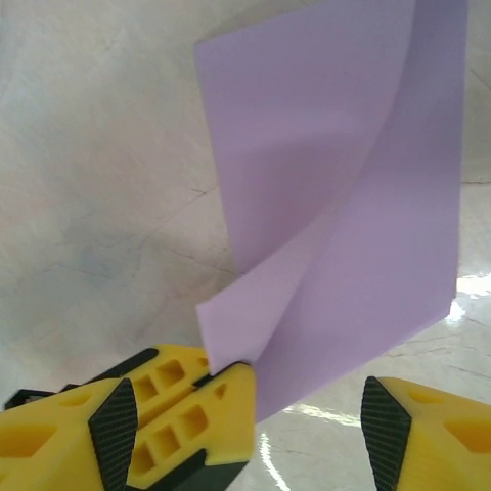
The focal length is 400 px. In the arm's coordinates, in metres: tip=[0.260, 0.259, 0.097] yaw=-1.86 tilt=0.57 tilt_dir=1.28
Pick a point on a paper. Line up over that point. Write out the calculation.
Paper: pixel (333, 97)
Where the gripper would land: (366, 253)
Offset right in the image: about -0.017 m
Offset up in the image: about 0.058 m
Image right, in the arm's axes = (cos(yaw), sin(yaw)) = (cos(-1.86), sin(-1.86)) = (-0.285, -0.958)
Image up, in the arm's axes = (-sin(yaw), cos(yaw)) = (0.958, -0.285)
Move = offset right * image right + offset up * image up = -0.017 * (-0.285, -0.958) + 0.058 * (0.958, -0.285) = (0.060, 0.000) m
Goal = tip + move = (0.260, 0.259) + (0.060, 0.000) = (0.320, 0.259) m
Length of the move = sqrt(0.060^2 + 0.000^2) = 0.060 m
Lined up to begin with (within 0.02 m)? 0.060 >= 0.02, so no
